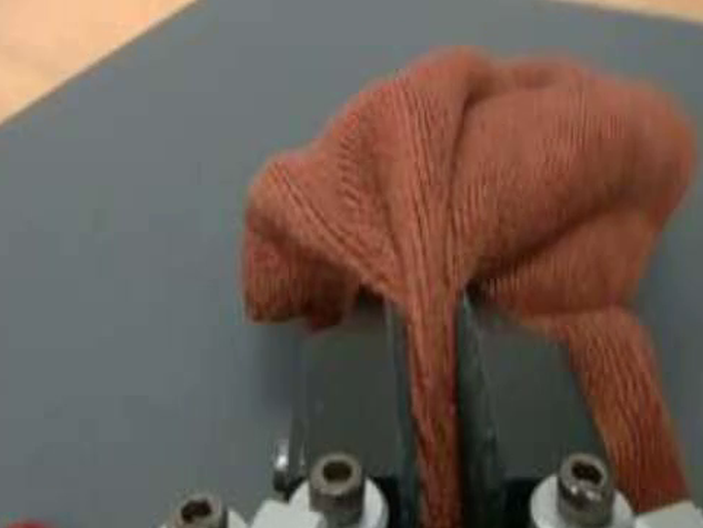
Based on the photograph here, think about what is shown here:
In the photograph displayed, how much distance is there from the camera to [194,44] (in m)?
0.366

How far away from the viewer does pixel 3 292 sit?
25.1 cm

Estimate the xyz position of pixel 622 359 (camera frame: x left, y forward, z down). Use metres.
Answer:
(-0.050, 0.129, 0.013)

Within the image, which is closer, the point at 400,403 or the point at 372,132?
the point at 400,403

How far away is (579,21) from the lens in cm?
31.3

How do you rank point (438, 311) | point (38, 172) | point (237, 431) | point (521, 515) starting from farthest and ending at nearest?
point (38, 172) > point (237, 431) > point (438, 311) > point (521, 515)

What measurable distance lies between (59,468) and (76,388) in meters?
0.024

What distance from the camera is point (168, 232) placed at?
25.7 centimetres

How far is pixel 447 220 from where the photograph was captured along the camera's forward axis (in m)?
0.129

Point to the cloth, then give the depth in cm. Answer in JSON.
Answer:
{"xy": [476, 174], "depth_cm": 13.5}

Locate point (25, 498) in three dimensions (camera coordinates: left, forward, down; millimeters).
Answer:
(86, 186, 47)

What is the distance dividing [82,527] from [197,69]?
209 mm

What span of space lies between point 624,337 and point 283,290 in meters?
0.074

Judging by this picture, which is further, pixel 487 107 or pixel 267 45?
pixel 267 45

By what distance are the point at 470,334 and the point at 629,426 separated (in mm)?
38

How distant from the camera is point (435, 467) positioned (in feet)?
0.361

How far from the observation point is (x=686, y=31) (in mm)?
292

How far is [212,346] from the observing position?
0.212 metres
